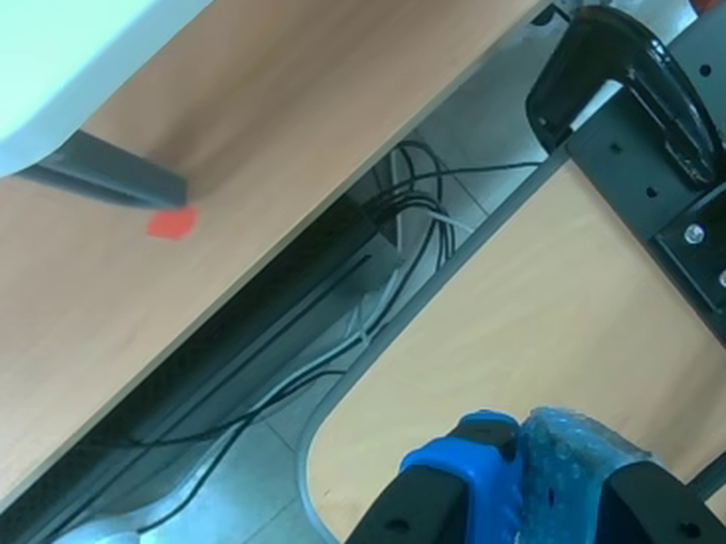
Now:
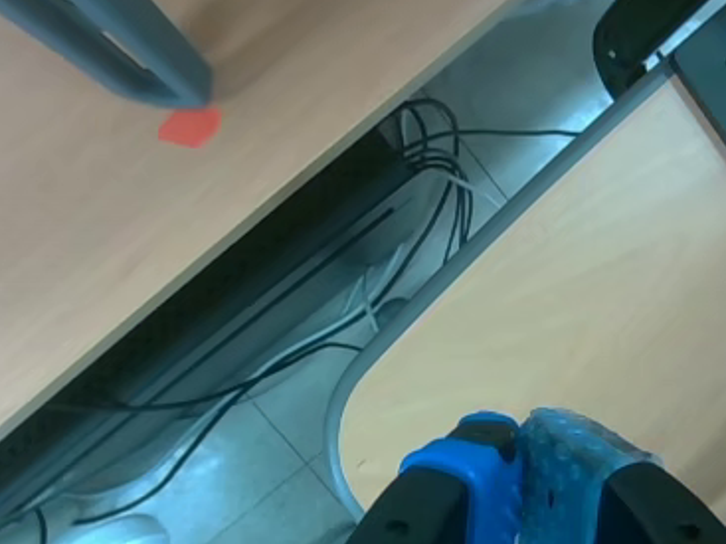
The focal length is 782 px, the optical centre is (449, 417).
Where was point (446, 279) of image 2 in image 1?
[388, 339]
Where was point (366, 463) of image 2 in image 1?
[332, 492]
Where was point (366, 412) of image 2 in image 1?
[328, 451]
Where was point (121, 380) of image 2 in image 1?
[134, 422]
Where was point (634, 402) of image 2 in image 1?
hidden
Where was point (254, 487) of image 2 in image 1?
[270, 502]
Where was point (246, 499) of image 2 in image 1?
[263, 513]
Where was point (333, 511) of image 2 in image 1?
hidden
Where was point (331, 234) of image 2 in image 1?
[310, 285]
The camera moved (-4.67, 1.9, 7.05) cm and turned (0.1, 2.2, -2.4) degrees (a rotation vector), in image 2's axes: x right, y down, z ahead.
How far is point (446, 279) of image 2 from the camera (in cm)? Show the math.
Match in image 1: (388, 339)
Lens distortion: small
Corrected for the turn = (388, 339) rotated by (-0.1, -2.2, 2.4) degrees = (361, 337)
Parallax in x = 361 - 446 = -85 px
Pixels from centre = 361 - 449 = -88 px
Depth = (focal length * move right - pixels from centre * move ahead) / parallax = (782 * (-4.67) - (-88) * 7.05) / (-85) = (-3651.94 - (-620.4)) / (-85) = -3031.54 / (-85) = 35.7 cm
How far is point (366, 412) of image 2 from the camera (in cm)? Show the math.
Match in image 1: (328, 451)
Lens distortion: small
Corrected for the turn = (328, 451) rotated by (-0.1, -2.2, 2.4) degrees = (296, 447)
Parallax in x = 296 - 366 = -70 px
Pixels from centre = 296 - 449 = -153 px
Depth = (focal length * move right - pixels from centre * move ahead) / parallax = (782 * (-4.67) - (-153) * 7.05) / (-70) = (-3651.94 - (-1078.65)) / (-70) = -2573.29 / (-70) = 36.8 cm
